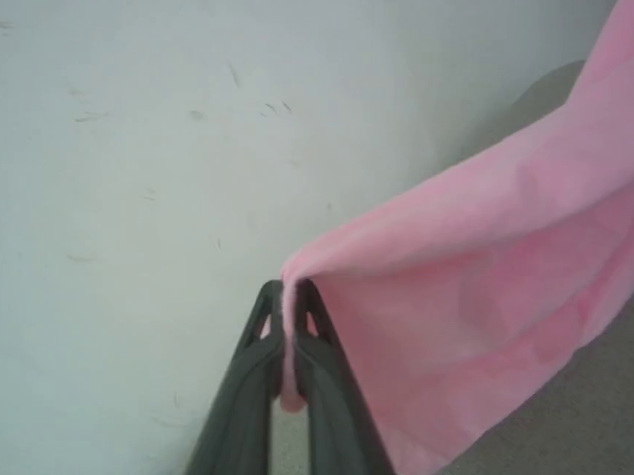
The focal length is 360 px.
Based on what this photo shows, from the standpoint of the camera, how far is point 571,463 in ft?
0.74

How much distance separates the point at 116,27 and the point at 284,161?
0.20 meters

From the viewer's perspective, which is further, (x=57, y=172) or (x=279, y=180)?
(x=279, y=180)

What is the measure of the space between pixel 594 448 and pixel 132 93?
16.92 inches

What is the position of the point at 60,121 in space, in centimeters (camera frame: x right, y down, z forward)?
(-21.0, -9.5, 28.2)

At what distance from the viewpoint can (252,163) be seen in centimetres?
39.0

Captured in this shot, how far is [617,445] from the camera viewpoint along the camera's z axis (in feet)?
0.73

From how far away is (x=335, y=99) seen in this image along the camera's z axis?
0.42 m

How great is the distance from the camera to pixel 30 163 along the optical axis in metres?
0.28

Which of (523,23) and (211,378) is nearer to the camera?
(211,378)

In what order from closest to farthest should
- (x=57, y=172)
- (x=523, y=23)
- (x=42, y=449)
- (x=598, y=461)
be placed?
(x=598, y=461), (x=57, y=172), (x=42, y=449), (x=523, y=23)

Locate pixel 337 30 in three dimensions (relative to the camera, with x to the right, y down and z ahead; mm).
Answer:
(22, -226, 393)

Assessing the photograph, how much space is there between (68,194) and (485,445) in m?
0.39

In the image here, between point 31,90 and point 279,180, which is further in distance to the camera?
point 279,180

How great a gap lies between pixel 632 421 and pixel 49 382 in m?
0.49

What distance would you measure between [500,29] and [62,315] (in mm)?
692

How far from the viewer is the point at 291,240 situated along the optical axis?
1.499 feet

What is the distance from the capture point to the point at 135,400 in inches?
16.14

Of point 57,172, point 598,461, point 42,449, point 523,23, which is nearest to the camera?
point 598,461

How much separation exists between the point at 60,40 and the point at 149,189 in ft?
0.45

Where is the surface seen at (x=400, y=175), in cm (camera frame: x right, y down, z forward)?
(12.0, -8.9, 52.9)

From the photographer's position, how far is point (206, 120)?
348mm

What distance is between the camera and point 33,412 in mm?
350
